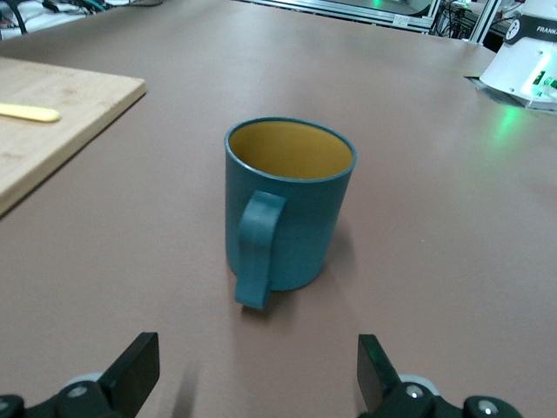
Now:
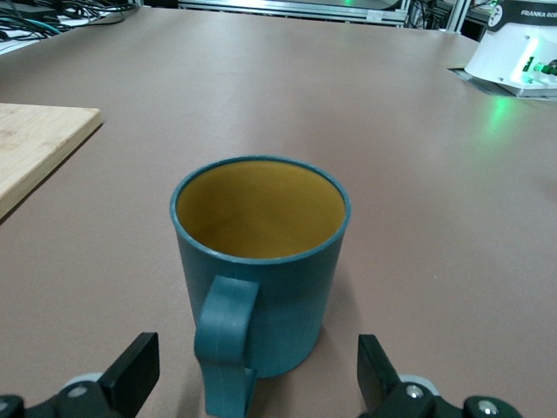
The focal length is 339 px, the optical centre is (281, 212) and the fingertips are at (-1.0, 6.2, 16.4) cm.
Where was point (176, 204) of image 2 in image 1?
[228, 140]
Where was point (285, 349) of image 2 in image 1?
[296, 266]
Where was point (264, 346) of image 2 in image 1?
[281, 258]
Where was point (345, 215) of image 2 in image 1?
[352, 161]
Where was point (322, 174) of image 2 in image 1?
[337, 135]
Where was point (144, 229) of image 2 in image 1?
[182, 178]
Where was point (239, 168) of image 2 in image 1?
[273, 126]
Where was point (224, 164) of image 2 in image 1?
[262, 120]
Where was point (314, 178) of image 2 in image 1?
[330, 139]
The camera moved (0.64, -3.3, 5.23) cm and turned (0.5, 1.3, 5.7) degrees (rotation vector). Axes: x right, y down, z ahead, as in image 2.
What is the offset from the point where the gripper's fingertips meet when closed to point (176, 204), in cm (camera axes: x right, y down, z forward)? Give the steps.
Same point in image 1: (228, 140)
Lens distortion: small
Corrected for the turn = (228, 140) rotated by (-0.5, -1.3, -5.7) degrees = (213, 149)
Parallax in y = 149 − 204 = -55 px
Pixels from centre = 149 − 212 = -63 px
Depth = (focal length × move down − pixels from centre × move ahead) ÷ parallax = (339 × (-3.3) − (-63) × 5.23) ÷ (-55) = (-1118.7 − (-329.49)) ÷ (-55) = -789.21 ÷ (-55) = 14.3 cm
Right of the camera = (x − centre x) × depth ÷ focal length = (176 − 281) × 14.3 ÷ 339 = -4.4 cm
Down from the camera = (y − centre y) × depth ÷ focal length = (204 − 212) × 14.3 ÷ 339 = -0.3 cm
Offset = (right, down, depth) − fingertips = (-4.4, -0.3, 14.3) − (-1.0, 6.2, 16.4) = (-3.4, -6.5, -2.1) cm
Between the fingers? no
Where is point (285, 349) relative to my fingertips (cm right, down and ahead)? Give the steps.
Same point in image 1: (296, 266)
Lens distortion: small
Corrected for the turn = (296, 266) rotated by (-0.5, -1.3, -5.7) degrees = (294, 268)
Parallax in y = 268 − 349 = -81 px
Pixels from centre = 268 − 212 = 56 px
Depth = (focal length × move down − pixels from centre × move ahead) ÷ parallax = (339 × (-3.3) − 56 × 5.23) ÷ (-81) = (-1118.7 − 292.88) ÷ (-81) = -1411.58 ÷ (-81) = 17.4 cm
Right of the camera = (x − centre x) × depth ÷ focal length = (285 − 281) × 17.4 ÷ 339 = 0.2 cm
Down from the camera = (y − centre y) × depth ÷ focal length = (349 − 212) × 17.4 ÷ 339 = 7.0 cm
Offset = (right, down, depth) − fingertips = (0.2, 7.0, 17.4) − (-1.0, 6.2, 16.4) = (1.2, 0.8, 1.0) cm
Between the fingers? maybe
